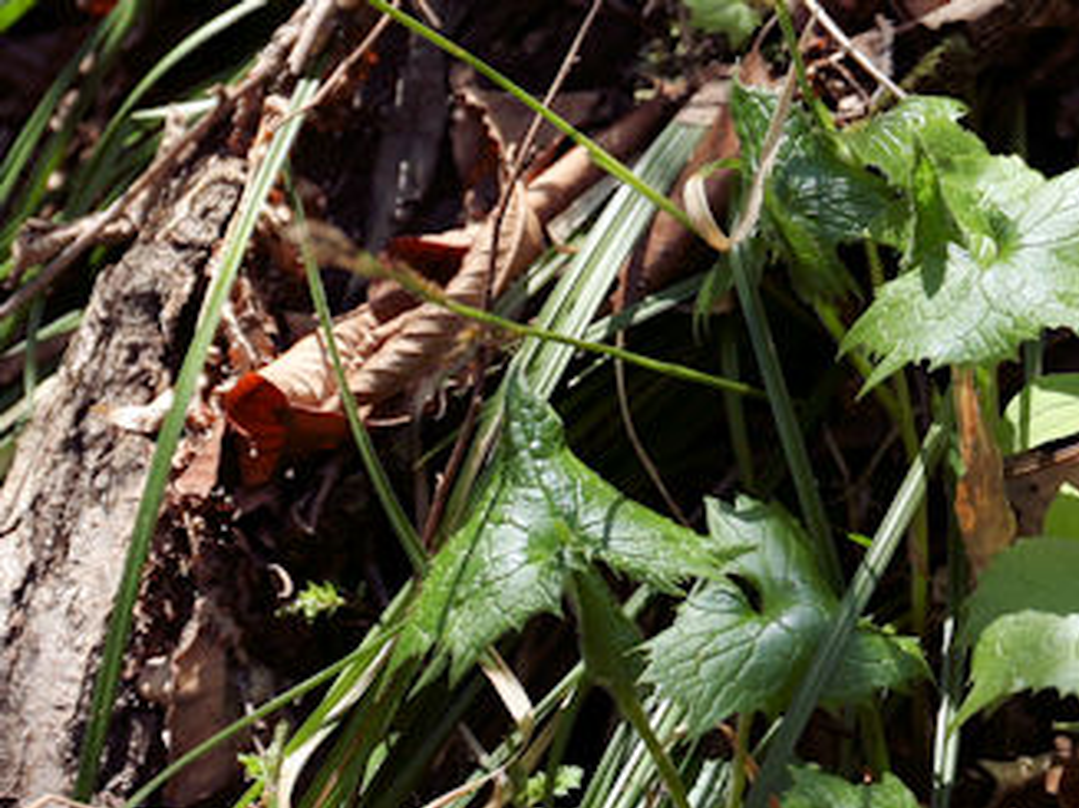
[request] What's the span of the fallen dead leaf @ 407,318 along its longest direction (meters)?
[reply] approx. 0.161 meters
[request] What is the direct line distance between the green leaf @ 1017,262 and the green stem @ 846,624 (meters)?
[reply] approx. 0.096 meters
[request] Out of the green leaf @ 1017,262 and the fallen dead leaf @ 407,318, which is closer in?
[reply] the green leaf
